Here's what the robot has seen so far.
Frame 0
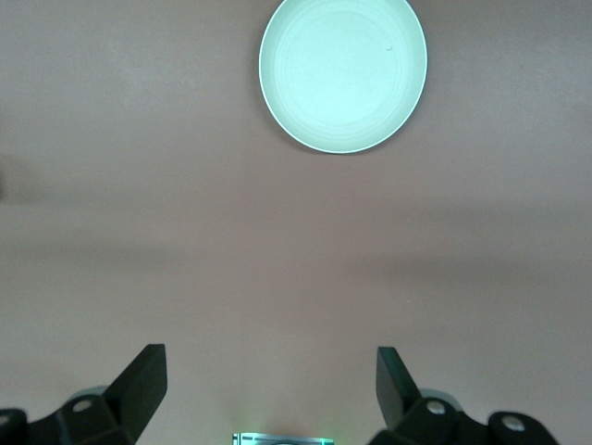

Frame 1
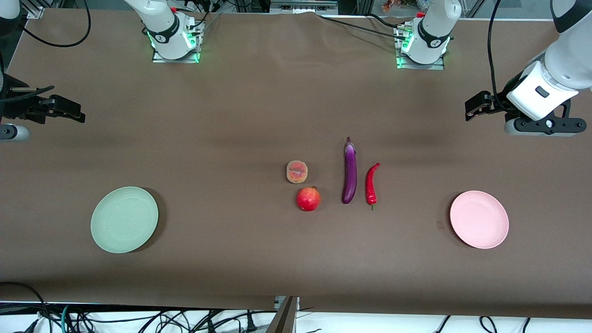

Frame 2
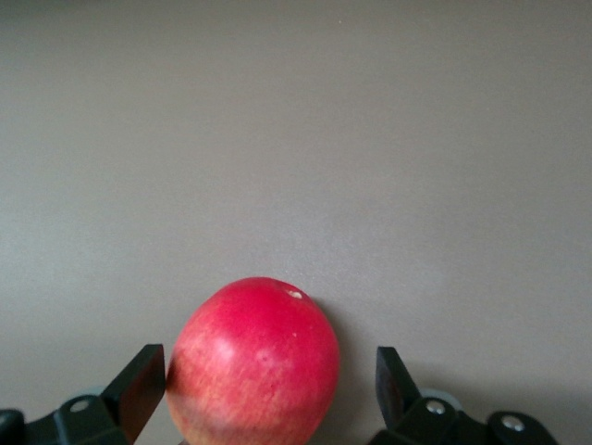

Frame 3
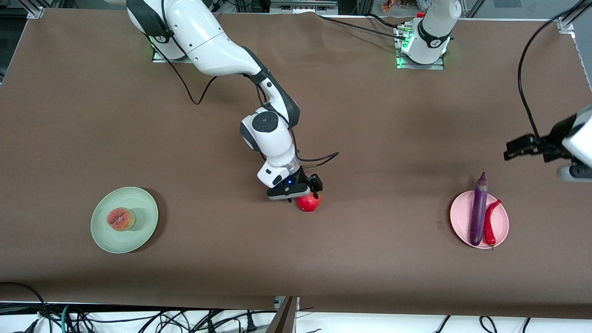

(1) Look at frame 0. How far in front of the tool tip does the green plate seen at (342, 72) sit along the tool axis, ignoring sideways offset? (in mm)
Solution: About 363 mm
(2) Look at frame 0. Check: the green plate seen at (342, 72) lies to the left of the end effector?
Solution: No
